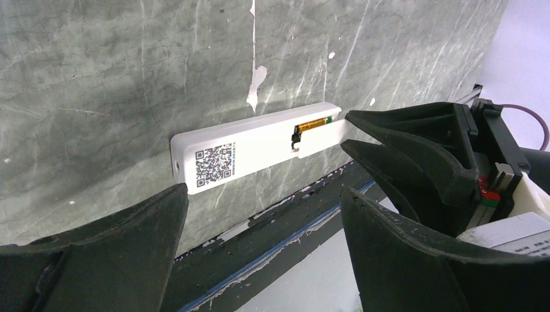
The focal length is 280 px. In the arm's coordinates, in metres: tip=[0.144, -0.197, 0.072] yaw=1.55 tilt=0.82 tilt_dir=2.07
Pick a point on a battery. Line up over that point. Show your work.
Battery: pixel (306, 126)
Where the gripper would land: (217, 160)
Offset right in the image ≈ 0.082 m
Offset up in the image ≈ 0.000 m
Image right, in the arm's axes = (cos(yaw), sin(yaw)) = (cos(1.55), sin(1.55)) = (0.021, 1.000)
Image up, in the arm's axes = (-sin(yaw), cos(yaw)) = (-1.000, 0.021)
Move = offset right × image right + offset up × image up = 0.082 × (0.021, 1.000) + 0.000 × (-1.000, 0.021) = (0.002, 0.082) m
Goal = tip + move = (0.144, -0.197) + (0.002, 0.082) = (0.146, -0.115) m
Distance to move = √(0.002² + 0.082²) = 0.082 m
Already lined up (within 0.02 m)? 0.082 ≥ 0.02, so no
